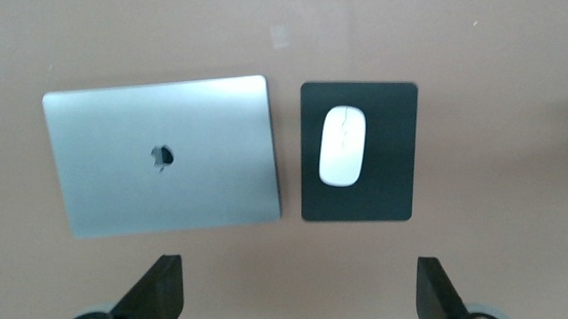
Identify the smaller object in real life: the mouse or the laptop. the mouse
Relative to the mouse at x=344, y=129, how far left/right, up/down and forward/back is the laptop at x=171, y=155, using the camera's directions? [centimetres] 24.2 cm left, 3.6 cm down and 0.8 cm back
